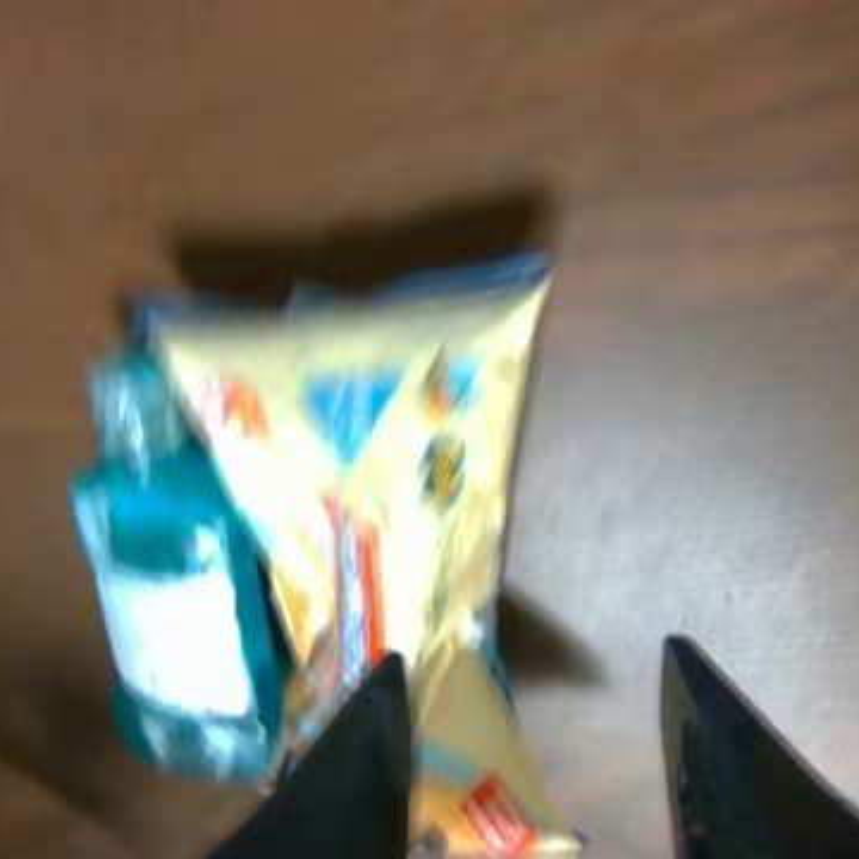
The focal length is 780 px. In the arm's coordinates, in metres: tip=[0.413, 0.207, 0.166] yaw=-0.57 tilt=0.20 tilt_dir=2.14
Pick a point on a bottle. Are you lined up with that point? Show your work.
Bottle: pixel (168, 538)
Where the gripper would land: (618, 357)
Offset right in the image ~ -0.151 m
Offset up in the image ~ -0.065 m
Image right, in the arm's axes = (cos(yaw), sin(yaw)) = (cos(-0.57), sin(-0.57)) = (0.842, -0.540)
Image up, in the arm's axes = (-sin(yaw), cos(yaw)) = (0.540, 0.842)
Move = offset right * image right + offset up * image up = -0.151 * (0.842, -0.540) + (-0.065) * (0.540, 0.842) = (-0.162, 0.027) m
New position = tip + move = (0.413, 0.207) + (-0.162, 0.027) = (0.251, 0.234) m
Length of the move = sqrt((-0.162)**2 + 0.027**2) = 0.164 m
Lined up (within 0.02 m)? 0.164 >= 0.02, so no
